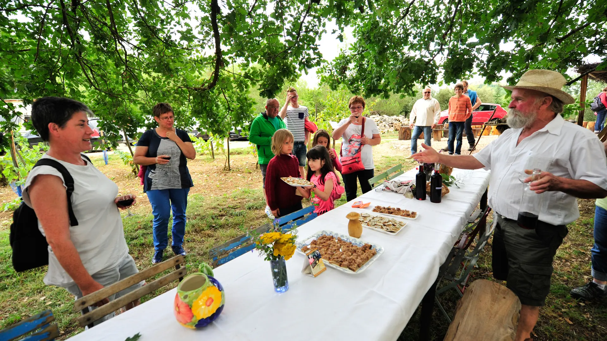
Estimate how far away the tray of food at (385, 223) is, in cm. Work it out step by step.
Edge pixels: (360, 216), (404, 227)
Actual span ≈ 38.1 cm
Span in the image = √((404 - 360)² + (227 - 216)²) = 45 px
Focal length ≈ 240 px
Distance from the camera = focal length · actual span / span in the image = 240 · 38.1 / 45 = 203.2 cm
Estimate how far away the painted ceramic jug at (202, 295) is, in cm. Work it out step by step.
Edge pixels: (202, 263), (202, 327)
Actual span ≈ 28.1 cm
Span in the image = 327 - 263 = 64 px
Distance from the camera = focal length · actual span / span in the image = 240 · 28.1 / 64 = 105.4 cm
